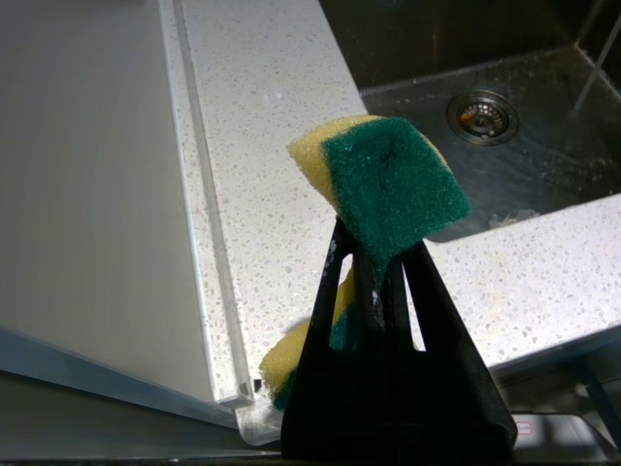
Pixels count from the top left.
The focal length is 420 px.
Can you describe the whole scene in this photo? A black gripper holds a green and yellow sponge above a speckled white counter beside a metal sink. Another sponge in the same colours rests lower down, partly hidden behind the gripper. A plain grey surface fills the left side of the view.
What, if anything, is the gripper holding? It is holding a sponge with a green side and a yellow side.
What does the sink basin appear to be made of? It appears to be made of stainless steel.
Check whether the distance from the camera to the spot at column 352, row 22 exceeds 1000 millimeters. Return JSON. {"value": false}
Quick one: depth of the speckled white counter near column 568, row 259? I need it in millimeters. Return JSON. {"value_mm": 309}
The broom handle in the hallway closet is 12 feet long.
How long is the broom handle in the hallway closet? The broom handle is 12 feet long.
